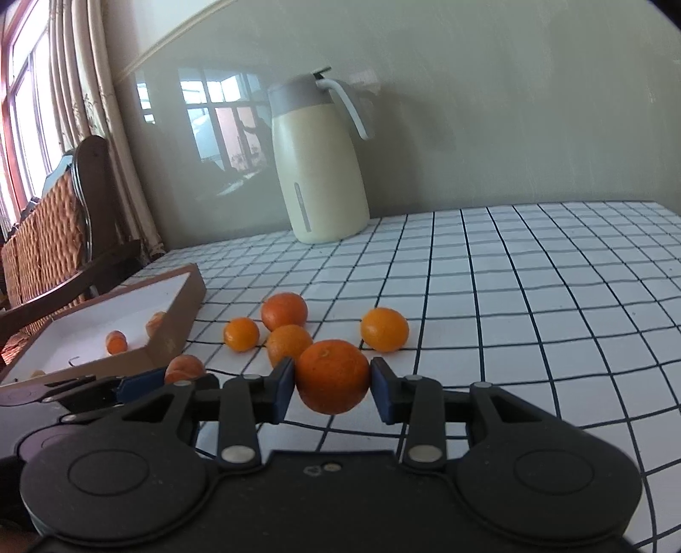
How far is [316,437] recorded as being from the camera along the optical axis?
0.18 m

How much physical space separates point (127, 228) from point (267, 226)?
437mm

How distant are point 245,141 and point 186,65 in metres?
0.27

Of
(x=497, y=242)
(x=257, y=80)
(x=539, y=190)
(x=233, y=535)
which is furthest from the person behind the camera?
(x=257, y=80)

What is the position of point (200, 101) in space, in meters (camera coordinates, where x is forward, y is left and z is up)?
(0.578, 0.297, 0.422)

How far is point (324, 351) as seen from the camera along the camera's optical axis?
129 mm

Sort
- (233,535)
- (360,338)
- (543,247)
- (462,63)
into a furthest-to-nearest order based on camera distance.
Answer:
(462,63)
(543,247)
(360,338)
(233,535)

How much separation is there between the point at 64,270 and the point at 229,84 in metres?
0.69

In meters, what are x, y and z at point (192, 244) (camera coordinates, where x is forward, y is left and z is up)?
(0.777, 0.372, 0.118)

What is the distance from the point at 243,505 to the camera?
0.141ft

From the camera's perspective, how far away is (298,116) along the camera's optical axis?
415mm

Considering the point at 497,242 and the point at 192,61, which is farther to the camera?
the point at 192,61

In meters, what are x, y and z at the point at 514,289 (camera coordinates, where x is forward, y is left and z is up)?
(0.262, -0.168, 0.001)

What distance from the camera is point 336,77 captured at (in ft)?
1.58

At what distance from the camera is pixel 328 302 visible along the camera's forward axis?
32.8 centimetres

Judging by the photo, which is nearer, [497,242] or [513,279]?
[513,279]

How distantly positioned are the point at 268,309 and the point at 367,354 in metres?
0.10

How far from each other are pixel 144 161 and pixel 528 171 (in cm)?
89.8

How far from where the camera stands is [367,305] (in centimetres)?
30.4

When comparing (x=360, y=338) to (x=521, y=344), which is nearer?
(x=521, y=344)

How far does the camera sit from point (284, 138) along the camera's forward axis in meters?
0.44

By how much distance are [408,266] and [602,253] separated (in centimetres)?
24.0

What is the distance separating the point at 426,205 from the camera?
54.4 cm
